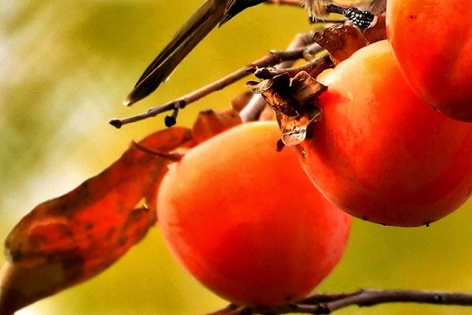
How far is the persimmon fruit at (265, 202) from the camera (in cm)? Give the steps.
Edges: (191, 148), (307, 294)
True size ≈ 6.7 cm
Apparent size = √((307 - 191)² + (294 - 148)²) = 186 px
Focal length ≈ 14680 px
Distance = focal length · true size / apparent size = 14680 · 6.7 / 186 = 528.8 cm
